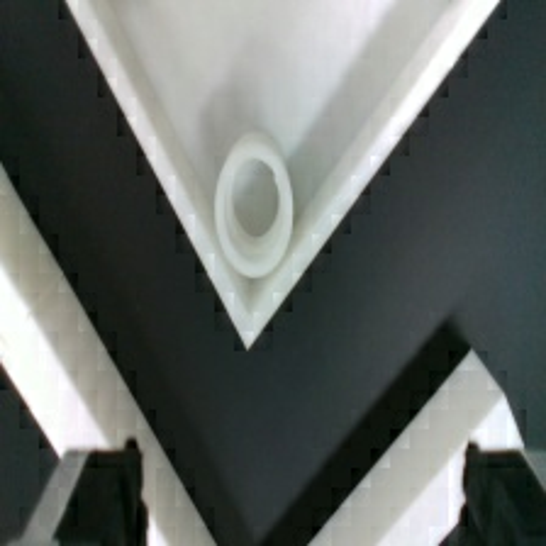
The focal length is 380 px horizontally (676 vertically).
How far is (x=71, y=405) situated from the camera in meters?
0.170

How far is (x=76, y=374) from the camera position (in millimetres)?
173

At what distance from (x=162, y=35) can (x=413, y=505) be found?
0.555ft

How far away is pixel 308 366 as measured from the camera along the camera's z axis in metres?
0.201

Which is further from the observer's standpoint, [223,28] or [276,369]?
[276,369]

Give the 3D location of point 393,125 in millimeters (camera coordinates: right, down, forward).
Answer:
(46, -32, 154)

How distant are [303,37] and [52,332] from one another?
133mm

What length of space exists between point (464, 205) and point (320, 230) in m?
0.082

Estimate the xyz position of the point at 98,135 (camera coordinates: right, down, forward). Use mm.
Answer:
(-82, -34, 178)

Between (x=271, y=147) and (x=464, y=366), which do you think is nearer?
(x=271, y=147)

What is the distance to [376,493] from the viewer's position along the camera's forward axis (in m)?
0.202

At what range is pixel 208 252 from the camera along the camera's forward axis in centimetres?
15.7

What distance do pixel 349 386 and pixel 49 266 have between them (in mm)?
152

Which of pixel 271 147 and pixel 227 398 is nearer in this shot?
pixel 271 147

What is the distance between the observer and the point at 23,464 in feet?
0.665

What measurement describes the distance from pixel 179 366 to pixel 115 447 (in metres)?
0.036

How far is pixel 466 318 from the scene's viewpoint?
201mm

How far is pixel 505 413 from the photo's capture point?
181 mm

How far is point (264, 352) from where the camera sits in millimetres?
199

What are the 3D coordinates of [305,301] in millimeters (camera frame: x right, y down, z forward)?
(15, 9, 195)

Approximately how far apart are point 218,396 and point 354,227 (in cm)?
8.5
